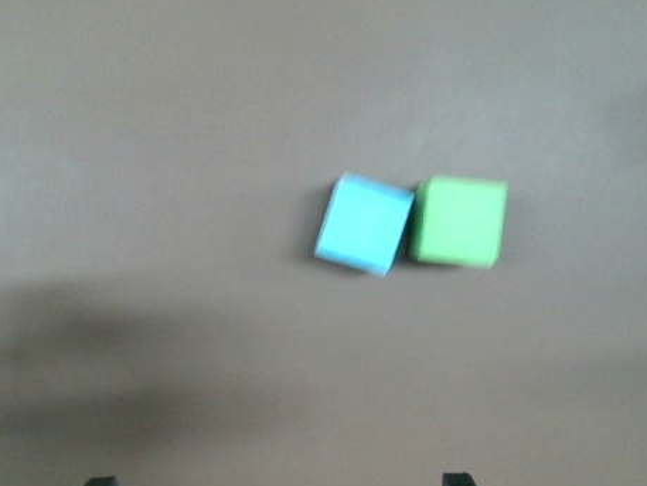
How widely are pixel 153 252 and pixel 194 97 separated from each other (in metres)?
0.139

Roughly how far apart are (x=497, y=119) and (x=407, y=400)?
10.32 inches

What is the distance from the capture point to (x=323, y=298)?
1.593 ft

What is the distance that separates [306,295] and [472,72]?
9.50 inches

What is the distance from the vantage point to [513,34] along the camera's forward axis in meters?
0.488

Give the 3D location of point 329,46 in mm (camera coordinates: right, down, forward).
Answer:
(5, -168, 481)

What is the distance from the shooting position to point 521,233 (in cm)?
49.2

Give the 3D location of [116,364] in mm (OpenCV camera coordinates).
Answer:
(-184, 109, 479)

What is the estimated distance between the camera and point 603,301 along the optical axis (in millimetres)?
497

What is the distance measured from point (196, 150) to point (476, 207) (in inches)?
9.42

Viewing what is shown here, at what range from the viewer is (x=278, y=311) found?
48.4 centimetres

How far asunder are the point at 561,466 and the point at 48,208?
520mm

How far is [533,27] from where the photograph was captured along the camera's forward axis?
488mm

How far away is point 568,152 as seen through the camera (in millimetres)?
492

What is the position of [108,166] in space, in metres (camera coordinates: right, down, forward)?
(-0.186, -0.065, 0.475)

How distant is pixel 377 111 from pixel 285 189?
0.104 meters

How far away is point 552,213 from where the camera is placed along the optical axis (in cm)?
49.3

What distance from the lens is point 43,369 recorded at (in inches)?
18.76
